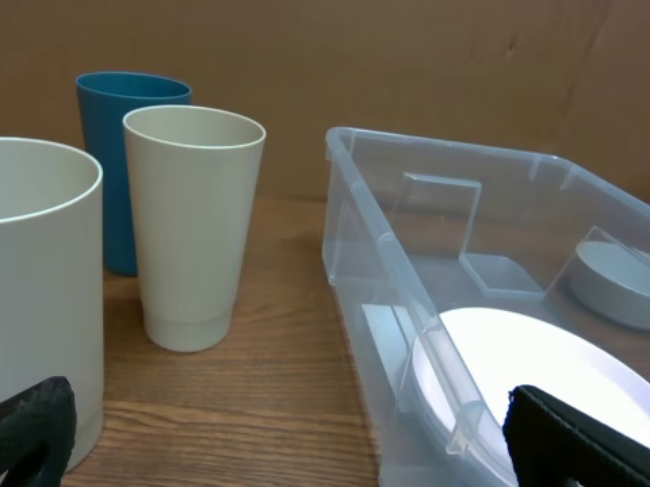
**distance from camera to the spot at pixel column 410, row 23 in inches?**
20.7

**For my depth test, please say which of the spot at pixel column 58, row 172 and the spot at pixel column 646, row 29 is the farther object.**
spot at pixel column 646, row 29

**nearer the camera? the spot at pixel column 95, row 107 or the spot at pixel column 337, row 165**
spot at pixel column 95, row 107

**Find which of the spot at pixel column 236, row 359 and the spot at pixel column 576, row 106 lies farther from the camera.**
spot at pixel column 576, row 106

